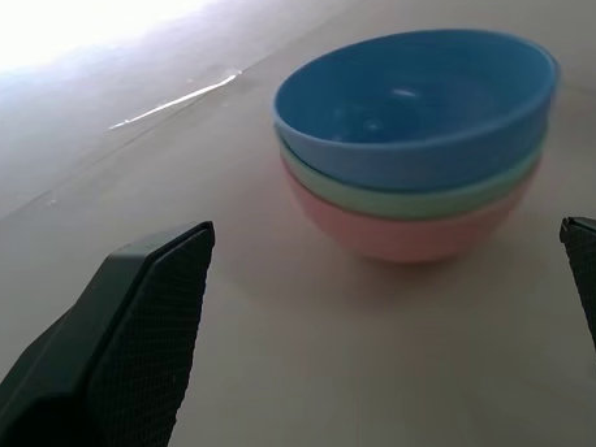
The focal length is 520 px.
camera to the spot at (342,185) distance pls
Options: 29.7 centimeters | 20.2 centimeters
20.2 centimeters
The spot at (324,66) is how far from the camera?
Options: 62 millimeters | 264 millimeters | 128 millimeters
264 millimeters
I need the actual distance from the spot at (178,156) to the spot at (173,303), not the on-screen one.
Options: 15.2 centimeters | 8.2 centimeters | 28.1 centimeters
28.1 centimeters
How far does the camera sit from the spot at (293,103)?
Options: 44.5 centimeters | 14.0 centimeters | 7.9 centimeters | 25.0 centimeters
25.0 centimeters
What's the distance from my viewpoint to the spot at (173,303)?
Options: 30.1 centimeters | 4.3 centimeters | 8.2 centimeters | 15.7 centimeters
8.2 centimeters
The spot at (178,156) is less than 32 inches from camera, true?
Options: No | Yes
Yes
